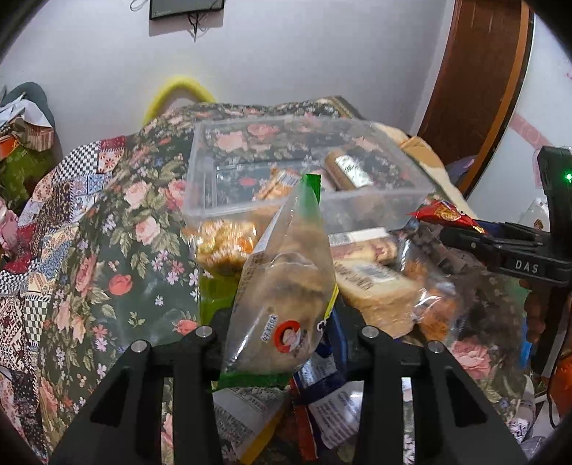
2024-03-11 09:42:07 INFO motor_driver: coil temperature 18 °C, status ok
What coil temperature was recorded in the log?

The recorded coil temperature was 18 °C.

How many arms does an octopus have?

Eight arms

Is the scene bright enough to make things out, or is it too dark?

It is bright enough to make things out clearly.

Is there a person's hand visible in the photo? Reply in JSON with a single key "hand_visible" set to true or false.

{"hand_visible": true}

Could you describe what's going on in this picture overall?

Two black gripper fingers reach in from the bottom of the view towards a packaged item above a table with a dark floral covering. Several other packaged items lie around it, with a pale rectangular bin behind them. At the right, a person's hand holds another black gripper device.

Say the depth of the spot at pixel (239, 369). [cm] A rough figure will do. Format: JSON

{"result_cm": 7}

Is distance camera to the point located at (445, 213) smaller than 30 centimetres? Format: JSON

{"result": true}

What's the length of the vector from the point located at (445, 213) to the floral cloth located at (105, 222)? [cm] A rough figure will do. Format: JSON

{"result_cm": 37}

